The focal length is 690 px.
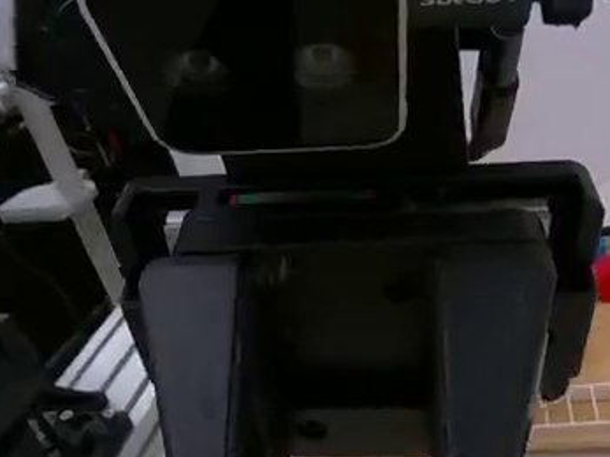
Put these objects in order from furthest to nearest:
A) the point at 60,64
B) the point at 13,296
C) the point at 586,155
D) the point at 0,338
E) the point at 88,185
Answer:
the point at 88,185 → the point at 13,296 → the point at 586,155 → the point at 0,338 → the point at 60,64

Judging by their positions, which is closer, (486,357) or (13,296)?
(486,357)

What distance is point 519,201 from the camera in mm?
141

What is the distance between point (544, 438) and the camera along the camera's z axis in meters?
0.446

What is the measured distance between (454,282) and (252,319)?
0.125 ft

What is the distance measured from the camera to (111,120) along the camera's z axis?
0.216 metres

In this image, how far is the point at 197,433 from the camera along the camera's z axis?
0.373ft

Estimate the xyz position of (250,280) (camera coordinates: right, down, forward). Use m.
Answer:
(-0.010, 0.010, 0.131)

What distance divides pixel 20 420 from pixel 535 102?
1.894ft

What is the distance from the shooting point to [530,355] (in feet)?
0.375

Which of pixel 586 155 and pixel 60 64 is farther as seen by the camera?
pixel 586 155

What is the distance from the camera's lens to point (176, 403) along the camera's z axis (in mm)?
117

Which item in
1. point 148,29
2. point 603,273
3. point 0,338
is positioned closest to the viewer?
point 148,29

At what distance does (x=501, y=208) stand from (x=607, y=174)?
0.681 meters

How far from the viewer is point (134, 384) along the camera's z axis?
0.592m

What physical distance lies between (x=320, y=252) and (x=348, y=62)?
0.128 ft

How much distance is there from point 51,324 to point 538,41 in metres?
0.886

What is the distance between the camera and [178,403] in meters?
0.117

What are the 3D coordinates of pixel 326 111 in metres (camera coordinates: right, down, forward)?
(0.004, -0.019, 0.115)

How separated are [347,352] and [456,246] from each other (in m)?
0.034

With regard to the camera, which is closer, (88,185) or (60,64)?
(60,64)

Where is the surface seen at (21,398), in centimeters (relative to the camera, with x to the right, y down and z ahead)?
(-17.5, 10.5, 42.6)

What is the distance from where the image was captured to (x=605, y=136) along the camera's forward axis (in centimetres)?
73.0
